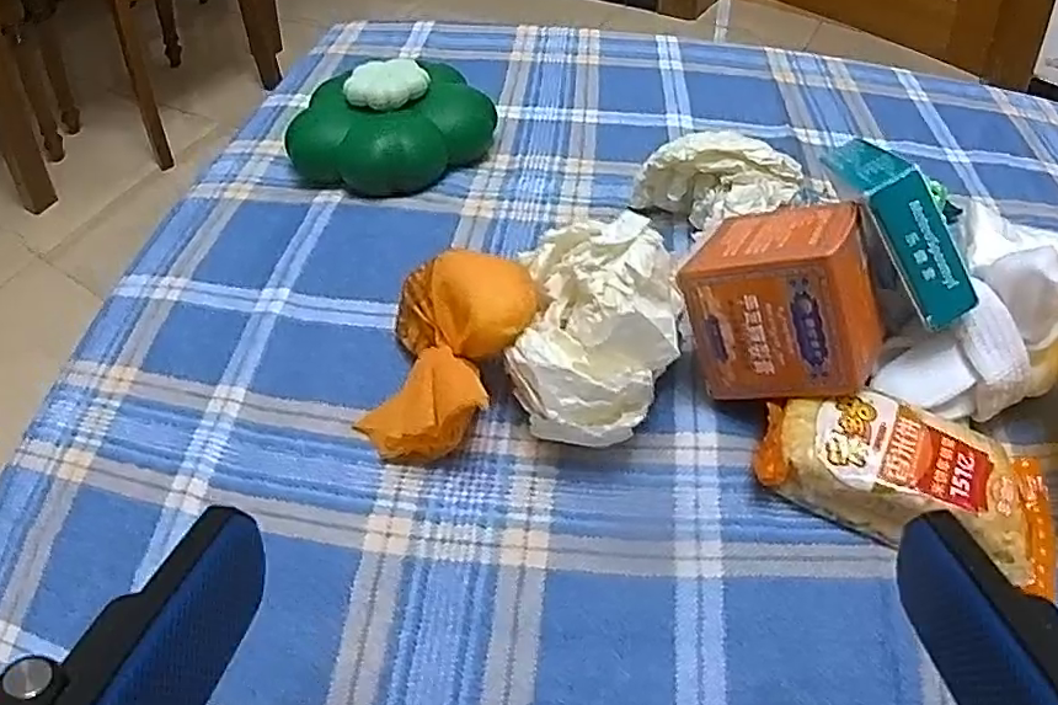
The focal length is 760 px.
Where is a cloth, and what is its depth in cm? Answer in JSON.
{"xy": [461, 306], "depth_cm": 21.7}
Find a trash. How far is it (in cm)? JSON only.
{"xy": [584, 367], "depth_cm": 20.3}
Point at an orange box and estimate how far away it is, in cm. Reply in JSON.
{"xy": [776, 289], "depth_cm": 20.5}
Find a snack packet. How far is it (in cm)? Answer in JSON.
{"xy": [865, 462], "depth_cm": 19.9}
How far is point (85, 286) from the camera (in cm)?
109.6
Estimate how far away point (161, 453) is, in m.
0.214
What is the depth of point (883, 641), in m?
0.178
